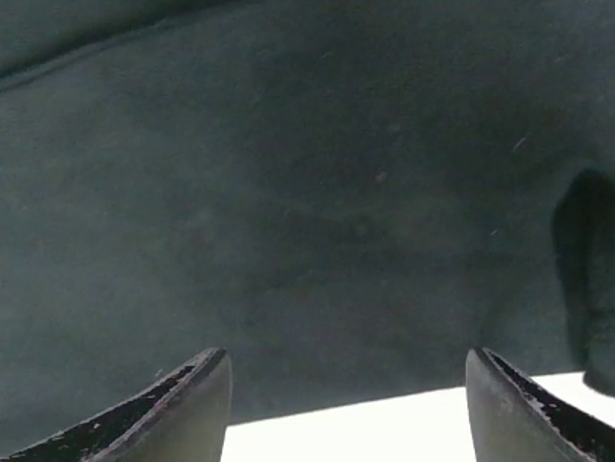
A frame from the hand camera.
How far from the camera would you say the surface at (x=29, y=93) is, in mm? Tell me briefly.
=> The surface at (x=29, y=93) sits 135 millimetres from the camera.
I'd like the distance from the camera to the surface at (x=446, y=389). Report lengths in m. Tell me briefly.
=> Looking through the camera, the surface at (x=446, y=389) is about 0.164 metres away.
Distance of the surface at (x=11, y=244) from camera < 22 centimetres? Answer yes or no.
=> yes
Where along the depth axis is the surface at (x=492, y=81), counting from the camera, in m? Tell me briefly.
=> The estimated depth of the surface at (x=492, y=81) from the camera is 0.121 metres.
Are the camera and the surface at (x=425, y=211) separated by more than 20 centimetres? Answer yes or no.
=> no
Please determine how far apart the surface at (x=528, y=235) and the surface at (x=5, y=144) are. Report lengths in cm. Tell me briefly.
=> The real-world distance between the surface at (x=528, y=235) and the surface at (x=5, y=144) is approximately 12.2 centimetres.
